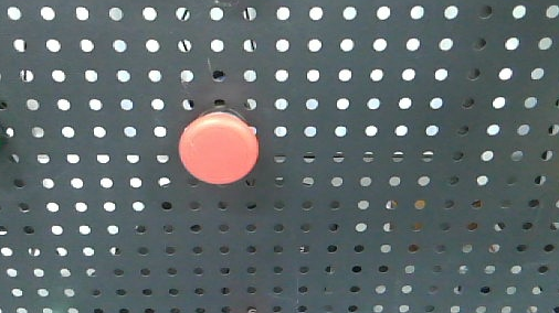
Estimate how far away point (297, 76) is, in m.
0.271
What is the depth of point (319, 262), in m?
0.323
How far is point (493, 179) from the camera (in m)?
0.300
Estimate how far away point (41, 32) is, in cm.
26.1
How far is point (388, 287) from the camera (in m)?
0.336
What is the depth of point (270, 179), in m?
0.298
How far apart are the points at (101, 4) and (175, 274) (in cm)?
16.5
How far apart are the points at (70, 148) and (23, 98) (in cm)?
3.4
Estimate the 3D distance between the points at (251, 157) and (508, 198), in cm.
15.2
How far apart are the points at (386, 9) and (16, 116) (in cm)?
19.4
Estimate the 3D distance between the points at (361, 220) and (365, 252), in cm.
2.5
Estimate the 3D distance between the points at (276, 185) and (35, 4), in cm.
15.2
